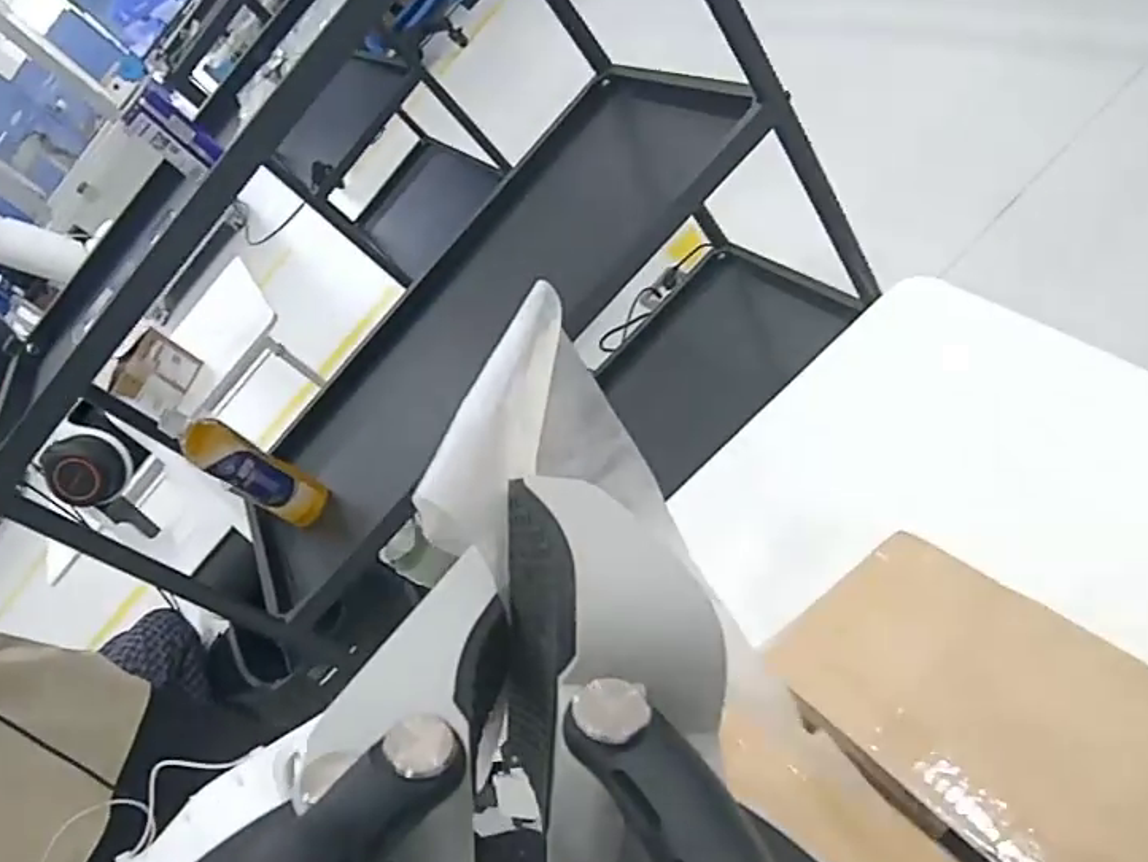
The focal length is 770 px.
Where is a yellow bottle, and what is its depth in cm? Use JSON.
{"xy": [261, 477], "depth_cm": 87.8}
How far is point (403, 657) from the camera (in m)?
0.101
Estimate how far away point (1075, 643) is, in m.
0.353
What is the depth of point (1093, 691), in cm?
33.8
